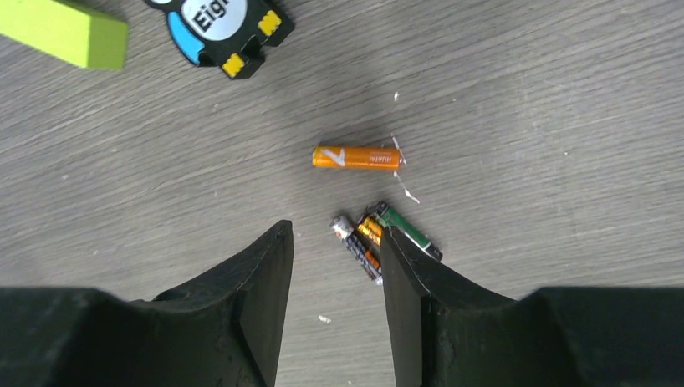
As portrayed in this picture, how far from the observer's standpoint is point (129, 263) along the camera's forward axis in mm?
238

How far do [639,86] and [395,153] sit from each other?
0.343 feet

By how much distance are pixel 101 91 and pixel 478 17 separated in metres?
0.199

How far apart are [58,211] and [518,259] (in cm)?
28.2

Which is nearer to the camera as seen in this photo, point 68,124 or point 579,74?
point 579,74

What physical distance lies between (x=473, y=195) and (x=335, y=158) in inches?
2.76

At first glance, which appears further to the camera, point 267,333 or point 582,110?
point 582,110

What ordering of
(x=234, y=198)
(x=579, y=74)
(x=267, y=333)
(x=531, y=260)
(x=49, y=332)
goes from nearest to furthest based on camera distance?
(x=49, y=332) → (x=267, y=333) → (x=579, y=74) → (x=531, y=260) → (x=234, y=198)

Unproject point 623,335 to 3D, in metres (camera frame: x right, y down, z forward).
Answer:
(0.025, 0.013, 0.032)

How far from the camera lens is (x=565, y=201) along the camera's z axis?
170 millimetres

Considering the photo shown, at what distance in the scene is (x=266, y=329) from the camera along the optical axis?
96 mm

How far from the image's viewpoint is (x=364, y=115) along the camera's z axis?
176mm

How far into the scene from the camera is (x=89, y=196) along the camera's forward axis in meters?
0.226

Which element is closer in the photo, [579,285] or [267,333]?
[267,333]

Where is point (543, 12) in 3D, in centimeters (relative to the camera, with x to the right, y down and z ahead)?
(8.3, -7.5, 14.7)

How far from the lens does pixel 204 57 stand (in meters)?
0.166

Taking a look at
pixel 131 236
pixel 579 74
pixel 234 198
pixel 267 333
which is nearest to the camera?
pixel 267 333

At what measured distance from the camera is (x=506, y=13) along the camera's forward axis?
0.150 m

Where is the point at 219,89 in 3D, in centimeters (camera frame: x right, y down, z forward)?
(-6.3, -5.3, 18.6)

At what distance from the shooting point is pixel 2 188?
0.238m

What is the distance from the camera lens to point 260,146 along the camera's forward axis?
19.2 cm

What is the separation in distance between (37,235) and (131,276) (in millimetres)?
74

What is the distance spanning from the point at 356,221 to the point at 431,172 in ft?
0.155
